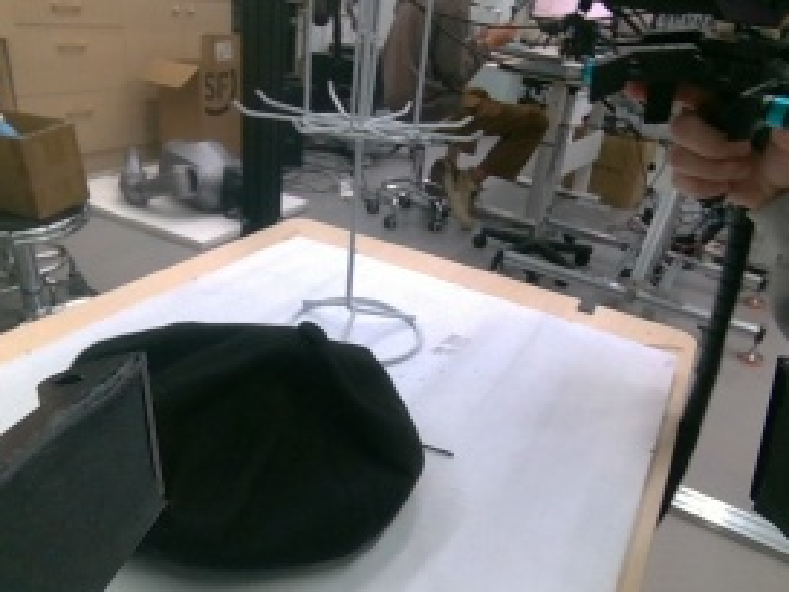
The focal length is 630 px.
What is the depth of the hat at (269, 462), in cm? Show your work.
Real size ~ 15.2 cm
Opposite edges: (216, 324), (308, 561)
Size in the image = sqrt((308 - 216)**2 + (561 - 324)**2) = 254 px
Depth = focal length * real size / size in the image = 630 * 15.2 / 254 = 37.7 cm
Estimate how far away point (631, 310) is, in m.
2.469
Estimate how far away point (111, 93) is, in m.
2.815
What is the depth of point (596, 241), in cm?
287.3
